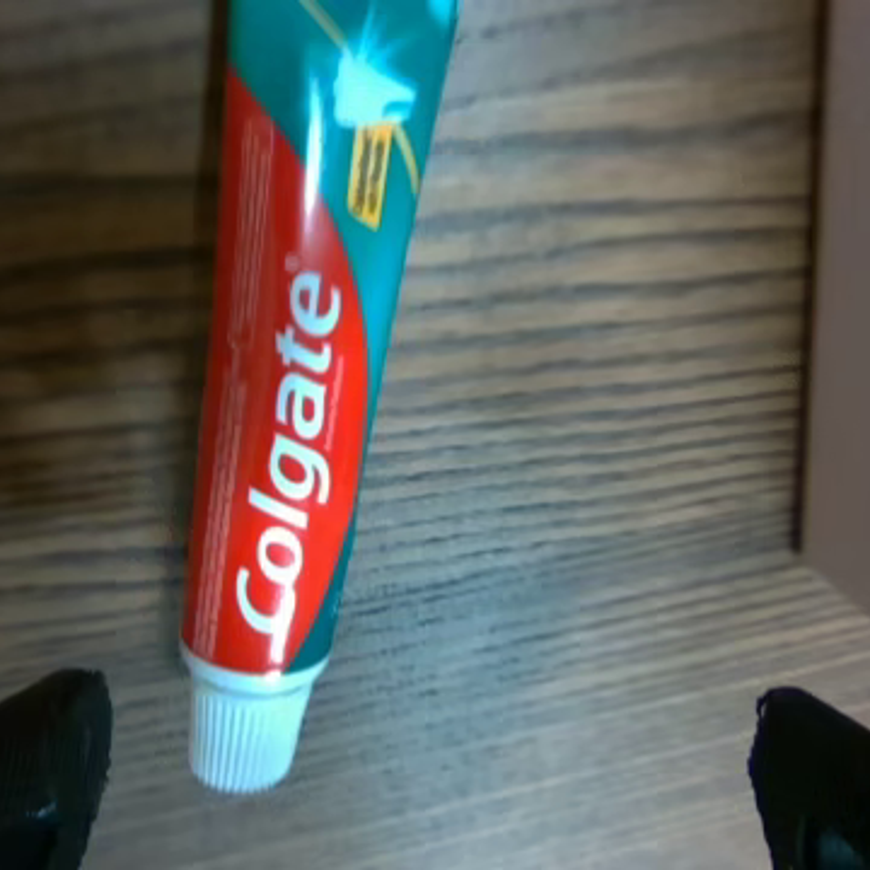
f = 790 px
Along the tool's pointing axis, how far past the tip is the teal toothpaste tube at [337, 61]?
0.027 m
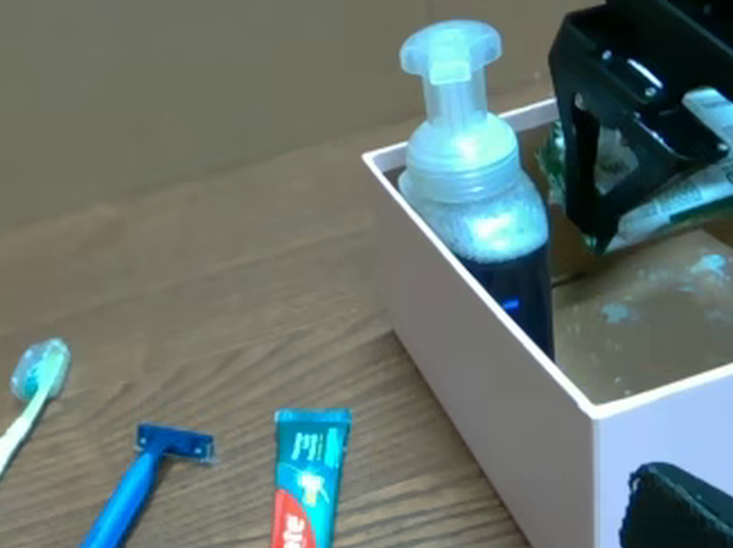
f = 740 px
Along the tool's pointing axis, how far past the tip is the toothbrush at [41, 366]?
0.267 m
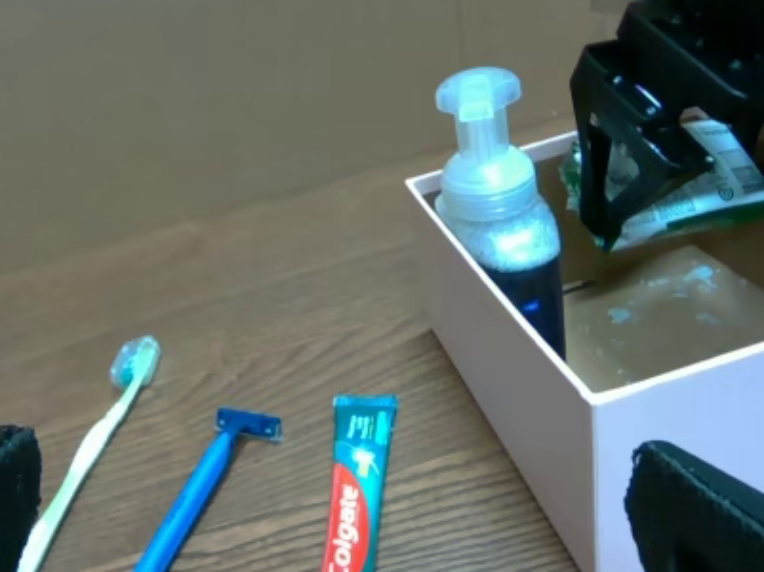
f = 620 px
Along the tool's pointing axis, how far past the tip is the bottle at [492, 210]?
0.180 m
